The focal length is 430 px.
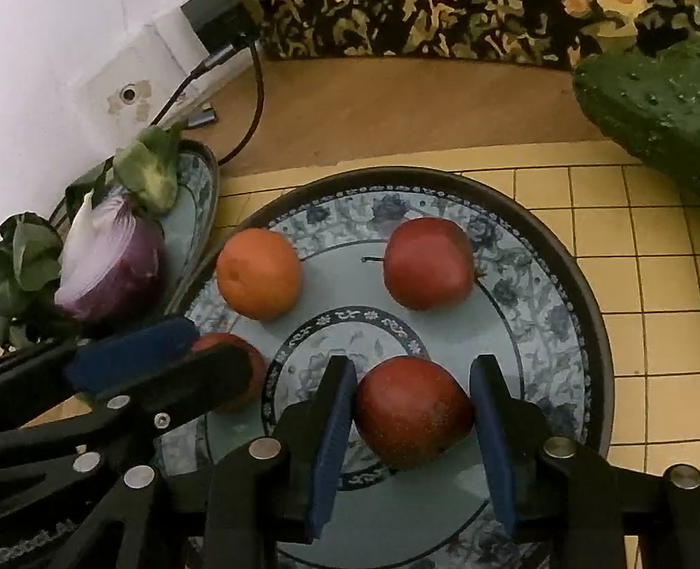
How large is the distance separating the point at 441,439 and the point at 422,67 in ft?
0.72

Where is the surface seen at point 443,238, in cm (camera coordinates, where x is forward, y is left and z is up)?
(12.5, -2.8, 1.4)

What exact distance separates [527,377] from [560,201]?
2.93 inches

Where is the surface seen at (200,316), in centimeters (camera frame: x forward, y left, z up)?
(18.3, 6.8, -1.5)

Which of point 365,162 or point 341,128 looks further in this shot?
point 341,128

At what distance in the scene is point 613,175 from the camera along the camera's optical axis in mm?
145

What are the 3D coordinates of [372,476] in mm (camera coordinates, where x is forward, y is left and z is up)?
(128, -5, -62)

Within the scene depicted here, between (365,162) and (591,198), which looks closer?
(591,198)

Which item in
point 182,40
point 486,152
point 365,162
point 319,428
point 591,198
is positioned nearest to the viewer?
point 319,428

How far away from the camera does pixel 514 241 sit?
13.5cm

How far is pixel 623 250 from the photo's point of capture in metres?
0.13

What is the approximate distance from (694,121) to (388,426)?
0.412 ft

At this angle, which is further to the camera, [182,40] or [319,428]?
[182,40]

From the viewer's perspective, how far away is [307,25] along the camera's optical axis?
0.870 feet

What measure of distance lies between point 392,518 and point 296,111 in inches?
9.61

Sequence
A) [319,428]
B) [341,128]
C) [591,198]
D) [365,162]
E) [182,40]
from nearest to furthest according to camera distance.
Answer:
[319,428] < [591,198] < [365,162] < [341,128] < [182,40]

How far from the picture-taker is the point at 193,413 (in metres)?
0.12

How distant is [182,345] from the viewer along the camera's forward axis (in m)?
0.17

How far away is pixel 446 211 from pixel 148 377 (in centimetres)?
11.9

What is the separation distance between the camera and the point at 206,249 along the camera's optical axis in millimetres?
216

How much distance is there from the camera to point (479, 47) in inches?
8.15

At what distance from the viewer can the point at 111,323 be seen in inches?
7.18
